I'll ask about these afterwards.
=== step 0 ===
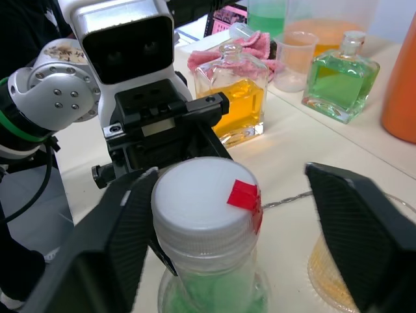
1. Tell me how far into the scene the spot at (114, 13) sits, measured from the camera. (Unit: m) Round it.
0.11 metres
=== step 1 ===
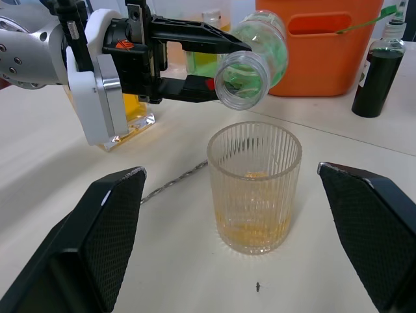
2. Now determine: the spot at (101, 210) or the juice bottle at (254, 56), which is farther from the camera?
the juice bottle at (254, 56)
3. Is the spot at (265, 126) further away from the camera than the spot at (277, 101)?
no
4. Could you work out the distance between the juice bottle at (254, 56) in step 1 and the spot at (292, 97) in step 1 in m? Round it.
0.26 metres
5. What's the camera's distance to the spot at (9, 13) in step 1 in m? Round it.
0.17 metres
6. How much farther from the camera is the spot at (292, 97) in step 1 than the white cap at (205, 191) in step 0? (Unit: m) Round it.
0.32 metres
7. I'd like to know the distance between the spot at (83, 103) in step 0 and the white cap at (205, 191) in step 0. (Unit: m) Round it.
0.18 metres
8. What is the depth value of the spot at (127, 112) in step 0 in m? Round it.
0.14 metres
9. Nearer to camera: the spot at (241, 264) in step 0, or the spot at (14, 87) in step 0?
the spot at (241, 264) in step 0
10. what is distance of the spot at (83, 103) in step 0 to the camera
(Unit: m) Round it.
0.22 metres
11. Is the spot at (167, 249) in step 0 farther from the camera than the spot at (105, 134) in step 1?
no
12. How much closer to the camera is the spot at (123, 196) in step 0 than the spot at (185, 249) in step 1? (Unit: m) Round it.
0.15 metres
